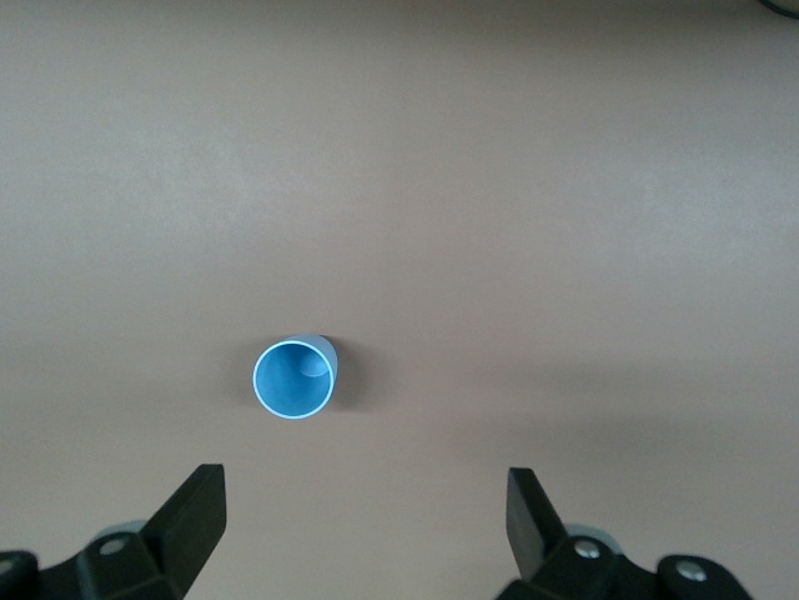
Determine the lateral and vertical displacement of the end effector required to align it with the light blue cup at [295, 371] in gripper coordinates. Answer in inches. 4.3 to the left / 2.6 down
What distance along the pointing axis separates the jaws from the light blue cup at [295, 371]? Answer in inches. 15.3
